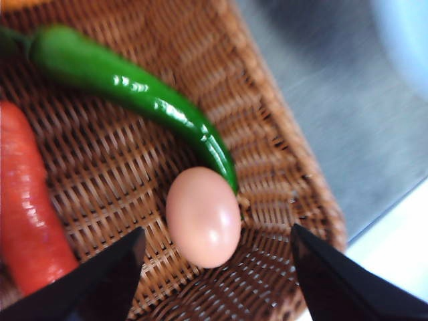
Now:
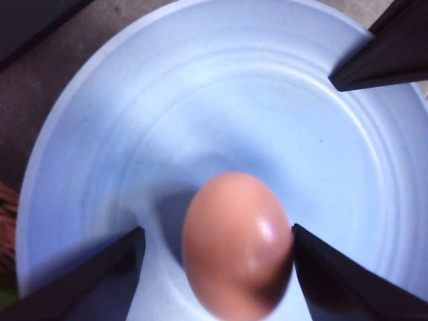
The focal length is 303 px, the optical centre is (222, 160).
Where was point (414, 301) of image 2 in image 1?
on the gripper
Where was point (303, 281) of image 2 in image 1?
on the gripper
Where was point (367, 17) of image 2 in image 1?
out of view
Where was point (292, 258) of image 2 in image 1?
on the gripper
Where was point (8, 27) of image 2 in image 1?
out of view
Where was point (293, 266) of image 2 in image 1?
on the gripper
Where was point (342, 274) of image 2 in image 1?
on the gripper
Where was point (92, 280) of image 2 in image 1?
on the gripper
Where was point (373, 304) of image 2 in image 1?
on the gripper
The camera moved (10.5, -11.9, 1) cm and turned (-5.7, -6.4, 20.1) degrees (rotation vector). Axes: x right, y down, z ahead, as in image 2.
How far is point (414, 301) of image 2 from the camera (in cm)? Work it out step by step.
In image 1: it moves with the camera, so can't triangulate
Depth ≈ 7.2 cm
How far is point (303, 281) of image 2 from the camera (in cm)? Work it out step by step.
In image 1: it moves with the camera, so can't triangulate
Depth ≈ 11.0 cm
